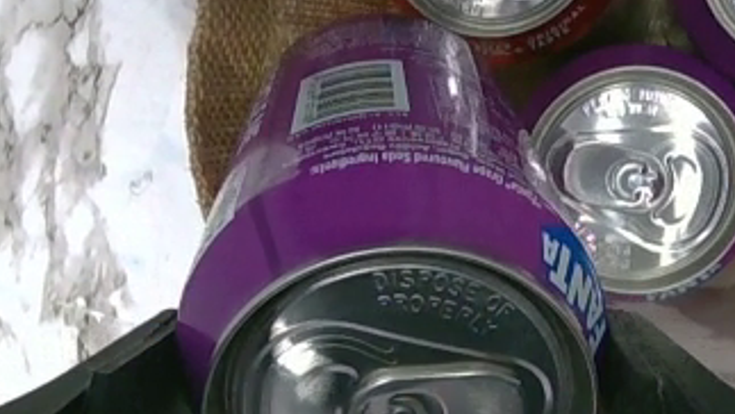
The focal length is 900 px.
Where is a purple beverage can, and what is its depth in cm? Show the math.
Position in the image: (387, 346)
Edge pixels: (181, 343), (584, 247)
Size in the image = √((584 − 181)² + (343 − 247)²) = 414 px
Physical size ≈ 5.8 cm
Depth = focal length × physical size / size in the image = 900 × 5.8 / 414 = 12.6 cm
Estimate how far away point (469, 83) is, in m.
0.16
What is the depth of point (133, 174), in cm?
36.9
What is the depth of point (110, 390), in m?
0.11
